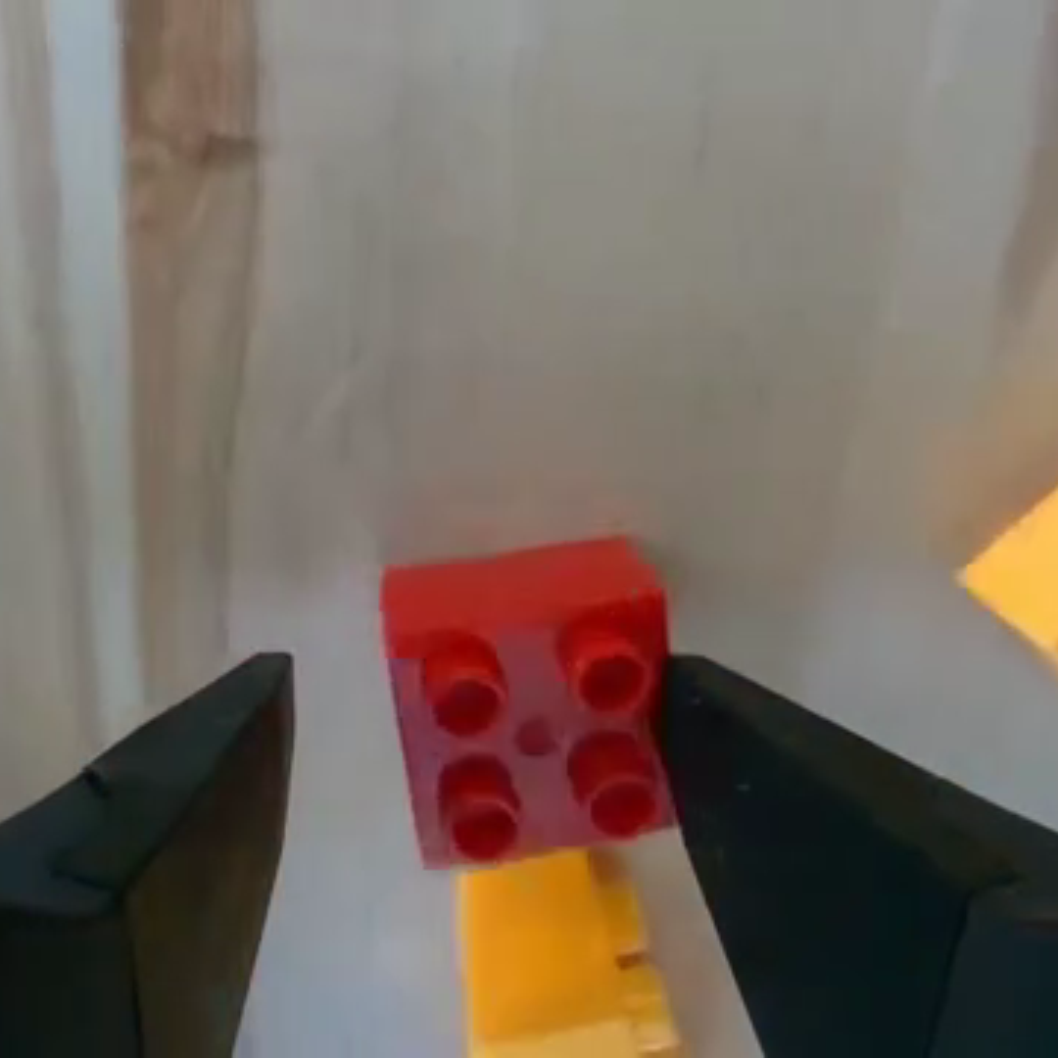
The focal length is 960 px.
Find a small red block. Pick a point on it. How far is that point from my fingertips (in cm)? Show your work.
Where the fingertips would meet: pixel (497, 703), depth ≈ 11.0 cm
Small red block: pixel (524, 633), depth ≈ 10.5 cm
Ahead = object depth - fingertip depth = 10.5 - 11.0 = -0.5 cm
Right of the fingertips ≈ 0.3 cm
Down from the fingertips ≈ -0.9 cm
Distance = sqrt(ahead^2 + right^2 + down^2) = sqrt((-0.5)^2 + 0.3^2 + (-0.9)^2) = 1.1 cm
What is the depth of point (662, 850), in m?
0.141
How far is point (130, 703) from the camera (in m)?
0.133
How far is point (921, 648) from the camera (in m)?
0.128
